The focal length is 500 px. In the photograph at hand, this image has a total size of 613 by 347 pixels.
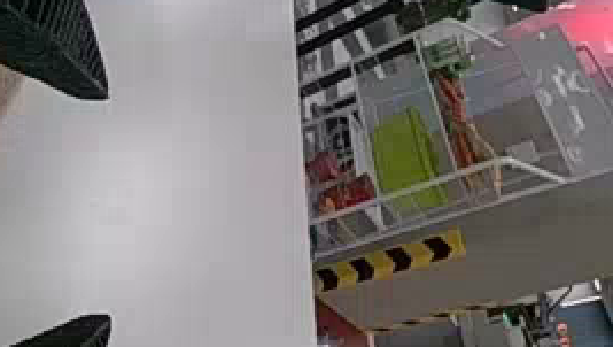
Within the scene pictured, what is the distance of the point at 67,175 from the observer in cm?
31.7

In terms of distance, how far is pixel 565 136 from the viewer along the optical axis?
5.872 feet

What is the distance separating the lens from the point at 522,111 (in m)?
2.492

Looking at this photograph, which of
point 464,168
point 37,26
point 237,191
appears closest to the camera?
point 37,26

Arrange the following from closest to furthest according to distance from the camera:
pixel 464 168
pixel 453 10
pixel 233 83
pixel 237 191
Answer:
pixel 237 191
pixel 233 83
pixel 464 168
pixel 453 10

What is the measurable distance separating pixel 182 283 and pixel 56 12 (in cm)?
25.4

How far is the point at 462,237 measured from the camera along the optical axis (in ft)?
7.530

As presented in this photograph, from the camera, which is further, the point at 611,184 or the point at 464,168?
the point at 611,184

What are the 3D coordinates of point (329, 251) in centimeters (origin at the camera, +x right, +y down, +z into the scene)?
(9.6, 33.2, 209.9)

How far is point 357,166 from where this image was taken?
84.86 inches

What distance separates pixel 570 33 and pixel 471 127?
4.728 ft

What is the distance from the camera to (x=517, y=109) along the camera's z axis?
8.263 ft

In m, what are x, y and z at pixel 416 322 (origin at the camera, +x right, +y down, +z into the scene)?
(0.670, 0.912, 2.994)

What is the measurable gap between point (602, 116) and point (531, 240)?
2.350 ft

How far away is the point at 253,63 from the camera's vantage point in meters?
0.666

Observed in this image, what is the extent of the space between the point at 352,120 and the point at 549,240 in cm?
107.6

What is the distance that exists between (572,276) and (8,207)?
9.331ft

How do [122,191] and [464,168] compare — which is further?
[464,168]

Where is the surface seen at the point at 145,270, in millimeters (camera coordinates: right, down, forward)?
(-114, 69, 349)

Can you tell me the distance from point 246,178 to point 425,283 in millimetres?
2233

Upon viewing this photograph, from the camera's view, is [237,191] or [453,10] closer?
[237,191]

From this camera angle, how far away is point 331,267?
8.194ft

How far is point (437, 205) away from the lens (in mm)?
1812
